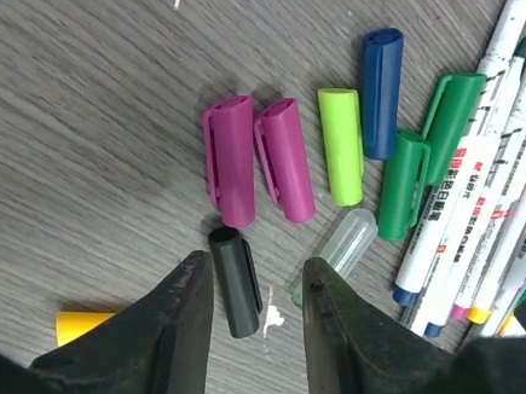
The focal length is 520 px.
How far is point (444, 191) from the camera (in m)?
0.195
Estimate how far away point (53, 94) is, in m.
0.142
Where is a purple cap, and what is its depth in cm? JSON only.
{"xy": [276, 126], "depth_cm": 15.7}
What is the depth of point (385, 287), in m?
0.218
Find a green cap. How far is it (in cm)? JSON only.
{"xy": [408, 164], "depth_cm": 18.1}
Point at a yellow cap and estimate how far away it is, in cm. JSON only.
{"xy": [479, 316], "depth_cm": 23.4}
